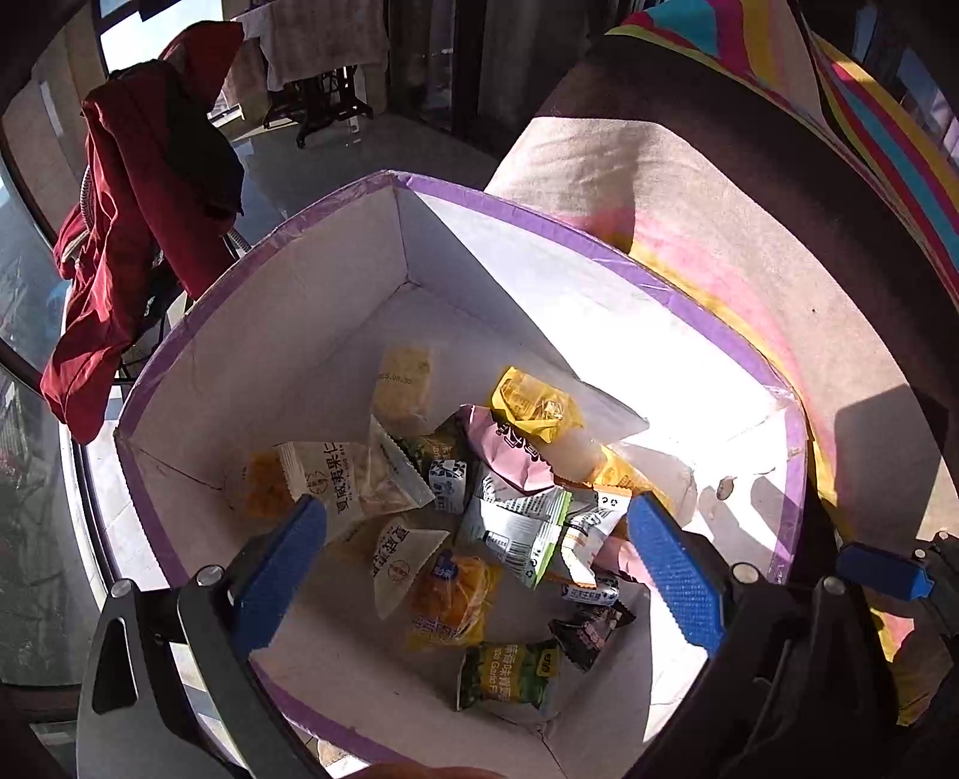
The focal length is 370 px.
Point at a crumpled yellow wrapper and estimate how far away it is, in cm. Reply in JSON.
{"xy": [534, 405], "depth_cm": 22.8}
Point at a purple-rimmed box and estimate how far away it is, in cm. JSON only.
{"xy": [600, 252], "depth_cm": 19.1}
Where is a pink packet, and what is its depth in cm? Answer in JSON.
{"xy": [510, 450], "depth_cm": 22.5}
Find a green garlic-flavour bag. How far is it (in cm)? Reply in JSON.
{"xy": [510, 675], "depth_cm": 17.3}
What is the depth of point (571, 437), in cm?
25.3
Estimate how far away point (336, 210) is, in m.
0.204
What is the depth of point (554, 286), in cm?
22.9
